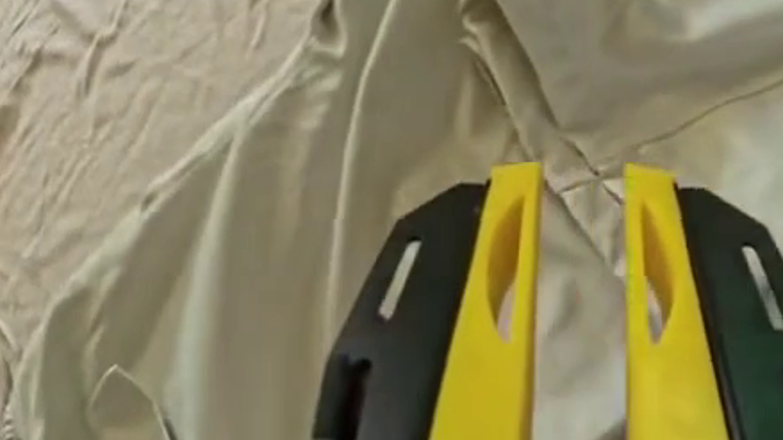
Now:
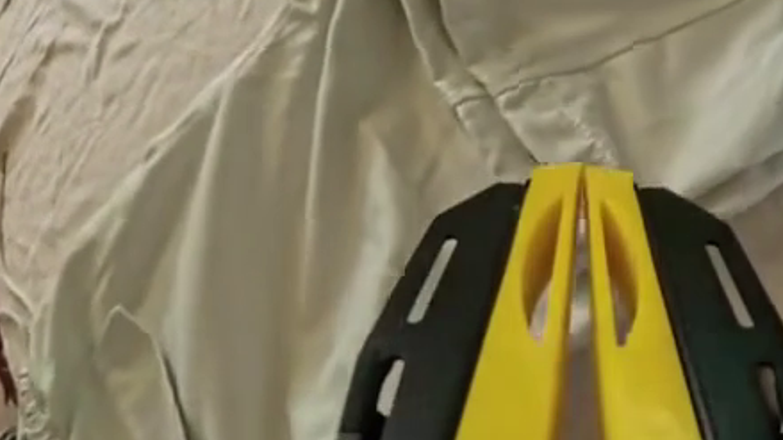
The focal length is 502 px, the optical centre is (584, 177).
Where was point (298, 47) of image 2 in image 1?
[321, 94]
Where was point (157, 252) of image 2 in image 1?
[159, 307]
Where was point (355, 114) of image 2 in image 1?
[389, 179]
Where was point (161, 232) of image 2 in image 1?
[163, 287]
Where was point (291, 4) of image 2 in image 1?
[313, 45]
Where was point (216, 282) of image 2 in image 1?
[227, 350]
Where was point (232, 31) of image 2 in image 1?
[242, 61]
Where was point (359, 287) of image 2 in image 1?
hidden
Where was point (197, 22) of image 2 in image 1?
[202, 46]
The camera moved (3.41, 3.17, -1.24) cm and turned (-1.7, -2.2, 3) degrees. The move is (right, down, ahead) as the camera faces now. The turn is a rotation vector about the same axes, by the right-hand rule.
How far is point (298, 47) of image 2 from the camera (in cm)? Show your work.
Same point in image 1: (321, 94)
Lens distortion: too large to triangulate
Depth by eye ≈ 25.6 cm
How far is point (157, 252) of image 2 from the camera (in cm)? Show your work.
Same point in image 1: (159, 307)
Lens distortion: too large to triangulate
Depth by eye ≈ 22.9 cm
